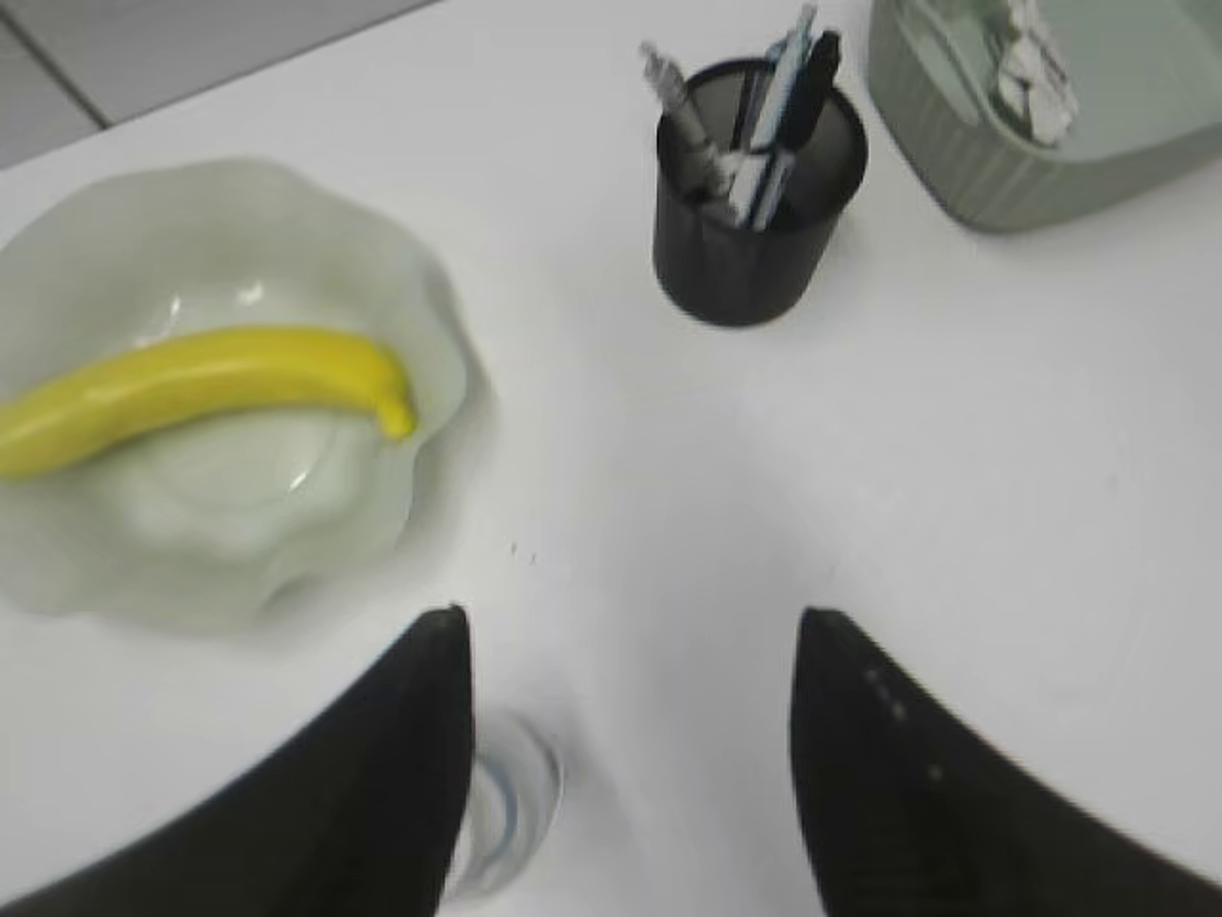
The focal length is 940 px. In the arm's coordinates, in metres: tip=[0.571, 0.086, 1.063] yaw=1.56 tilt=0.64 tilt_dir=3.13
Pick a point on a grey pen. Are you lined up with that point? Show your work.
Grey pen: pixel (663, 75)
Spot straight below the gripper: (614, 693)
Offset right in the picture ≈ 0.015 m
Offset up in the picture ≈ 0.215 m
Picture right, in the arm's axes = (cos(yaw), sin(yaw)) = (cos(1.56), sin(1.56)) = (0.011, 1.000)
Picture up, in the arm's axes = (-sin(yaw), cos(yaw)) = (-1.000, 0.011)
Move = offset right × picture right + offset up × picture up = 0.015 × (0.011, 1.000) + 0.215 × (-1.000, 0.011) = (-0.215, 0.017) m
Goal = tip + move = (0.571, 0.086) + (-0.215, 0.017) = (0.356, 0.103) m
Length of the move = √((-0.215)² + 0.017²) = 0.216 m
Lined up (within 0.02 m)? 0.216 ≥ 0.02, so no
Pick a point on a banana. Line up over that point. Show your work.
Banana: pixel (180, 381)
Spot straight below the gripper: (614, 693)
Offset right in the picture ≈ -0.184 m
Offset up in the picture ≈ 0.125 m
Picture right, in the arm's axes = (cos(yaw), sin(yaw)) = (cos(1.56), sin(1.56)) = (0.011, 1.000)
Picture up, in the arm's axes = (-sin(yaw), cos(yaw)) = (-1.000, 0.011)
Move = offset right × picture right + offset up × picture up = -0.184 × (0.011, 1.000) + 0.125 × (-1.000, 0.011) = (-0.127, -0.183) m
Goal = tip + move = (0.571, 0.086) + (-0.127, -0.183) = (0.444, -0.097) m
Length of the move = √((-0.127)² + (-0.183)²) = 0.223 m
Lined up to begin with (within 0.02 m)? 0.223 ≥ 0.02, so no
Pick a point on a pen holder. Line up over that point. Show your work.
Pen holder: pixel (732, 276)
Spot straight below the gripper: (614, 693)
Offset right in the picture ≈ 0.046 m
Offset up in the picture ≈ 0.168 m
Picture right, in the arm's axes = (cos(yaw), sin(yaw)) = (cos(1.56), sin(1.56)) = (0.011, 1.000)
Picture up, in the arm's axes = (-sin(yaw), cos(yaw)) = (-1.000, 0.011)
Move = offset right × picture right + offset up × picture up = 0.046 × (0.011, 1.000) + 0.168 × (-1.000, 0.011) = (-0.167, 0.048) m
Goal = tip + move = (0.571, 0.086) + (-0.167, 0.048) = (0.404, 0.134) m
Length of the move = √((-0.167)² + 0.048²) = 0.174 m
Lined up to begin with (within 0.02 m)? 0.174 ≥ 0.02, so no
